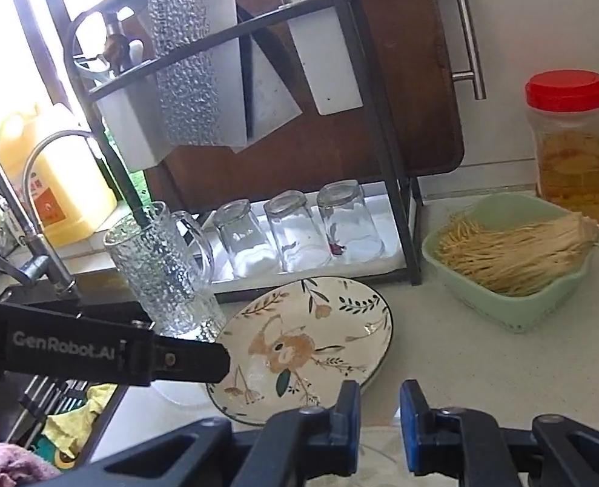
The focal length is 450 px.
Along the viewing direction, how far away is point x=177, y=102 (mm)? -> 409 millimetres
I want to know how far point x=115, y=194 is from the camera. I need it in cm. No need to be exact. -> 87 centimetres
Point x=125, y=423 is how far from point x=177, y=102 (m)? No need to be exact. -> 0.32 metres
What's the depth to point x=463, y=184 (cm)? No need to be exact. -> 54 centimetres
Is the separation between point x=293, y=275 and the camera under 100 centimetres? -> yes
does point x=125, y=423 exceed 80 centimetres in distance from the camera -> no
